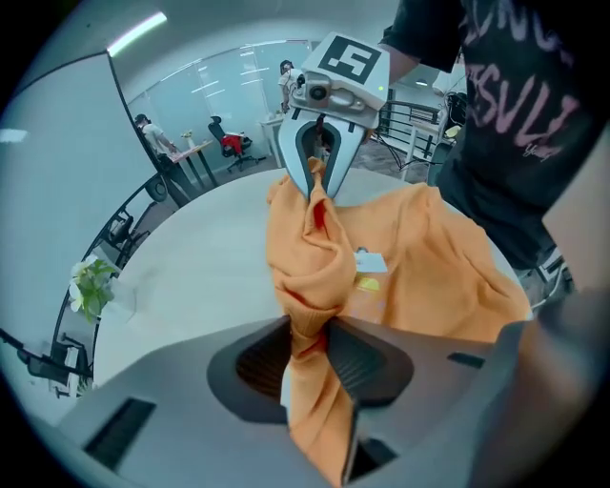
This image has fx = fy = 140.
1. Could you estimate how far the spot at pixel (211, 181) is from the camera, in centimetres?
approximately 230.7 cm
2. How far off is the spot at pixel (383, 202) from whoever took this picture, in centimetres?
approximately 22.1 cm
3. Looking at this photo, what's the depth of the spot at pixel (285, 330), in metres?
approximately 0.091 m
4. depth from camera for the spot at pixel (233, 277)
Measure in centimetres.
approximately 20.0 cm
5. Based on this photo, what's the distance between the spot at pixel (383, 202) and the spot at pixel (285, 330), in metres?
approximately 0.238 m
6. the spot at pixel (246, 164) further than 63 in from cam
yes
